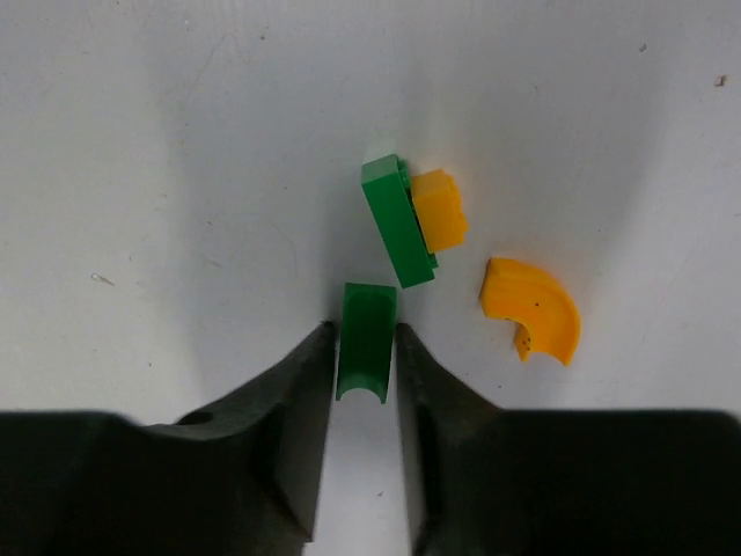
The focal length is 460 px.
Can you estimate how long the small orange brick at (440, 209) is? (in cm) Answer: About 2.1 cm
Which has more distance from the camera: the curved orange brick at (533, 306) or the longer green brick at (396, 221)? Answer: The curved orange brick
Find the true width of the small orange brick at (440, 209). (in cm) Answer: About 1.1 cm
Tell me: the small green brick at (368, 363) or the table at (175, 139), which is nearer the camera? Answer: The table
